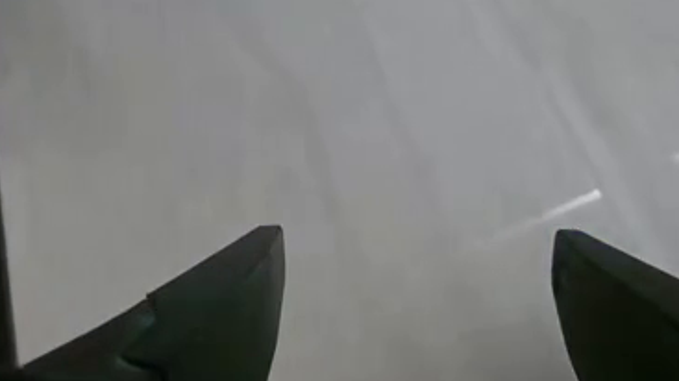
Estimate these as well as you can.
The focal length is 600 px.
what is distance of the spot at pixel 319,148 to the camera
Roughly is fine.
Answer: Approximately 21 centimeters.
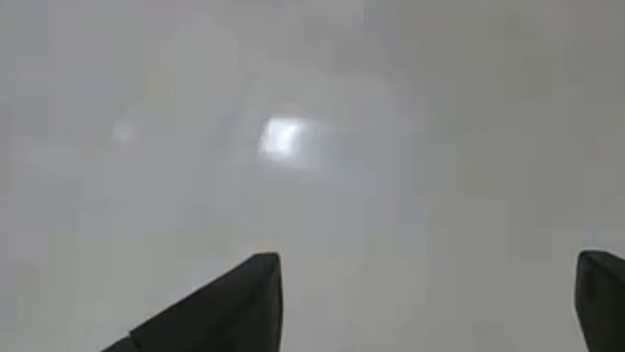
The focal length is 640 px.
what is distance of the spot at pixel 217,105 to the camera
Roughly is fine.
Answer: Approximately 19 centimeters.
